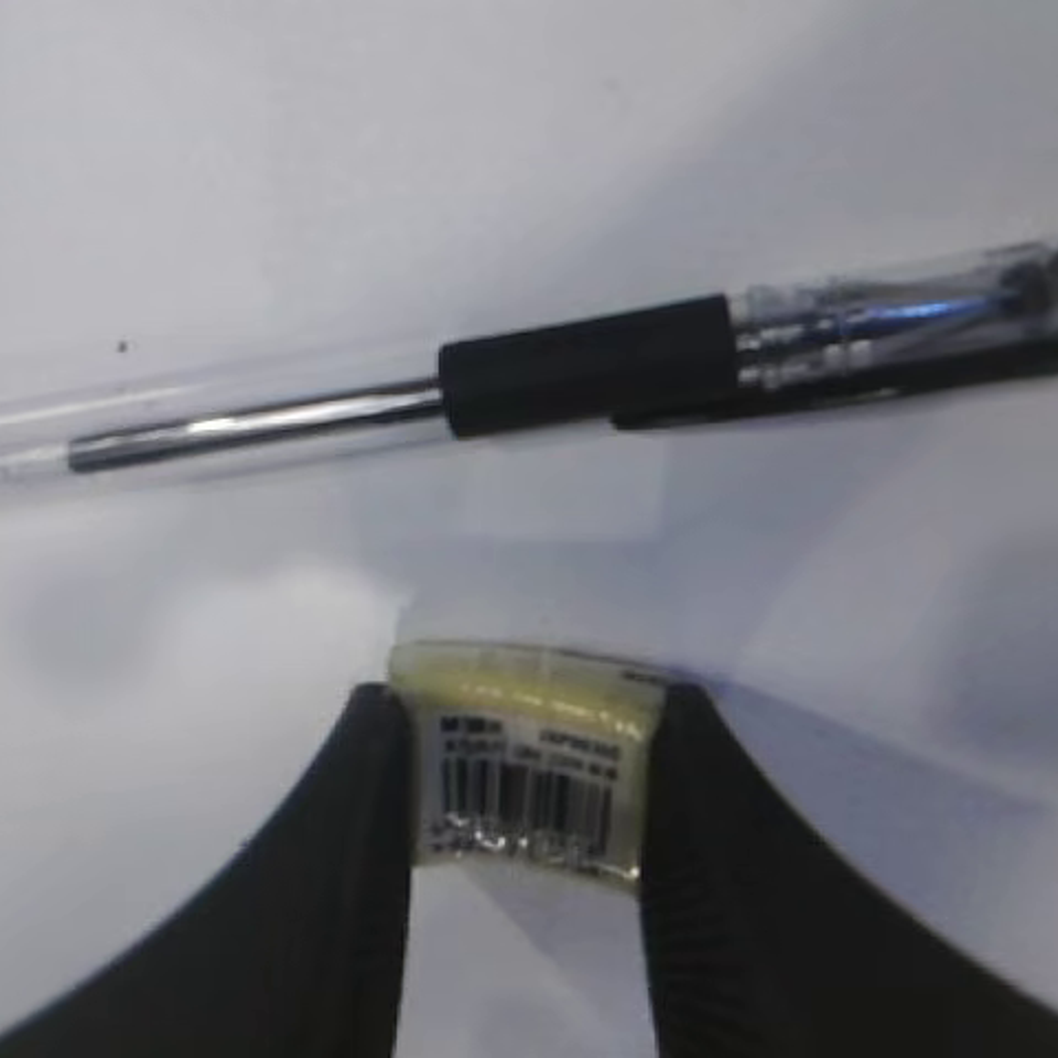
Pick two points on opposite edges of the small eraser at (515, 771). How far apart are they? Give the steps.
True span ≈ 2.2 cm
Edges: (504, 856), (532, 646)
Apparent span = sqrt((532 - 504)^2 + (856 - 646)^2) = 212 px
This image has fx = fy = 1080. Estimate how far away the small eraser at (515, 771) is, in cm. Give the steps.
Depth = focal length * true span / apparent span = 1080 * 2.2 / 212 = 11.2 cm
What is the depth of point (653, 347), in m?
0.102
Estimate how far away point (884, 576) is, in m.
0.114
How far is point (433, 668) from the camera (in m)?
0.113
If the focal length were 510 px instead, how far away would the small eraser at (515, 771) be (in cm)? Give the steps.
Depth = focal length * true span / apparent span = 510 * 2.2 / 212 = 5.3 cm
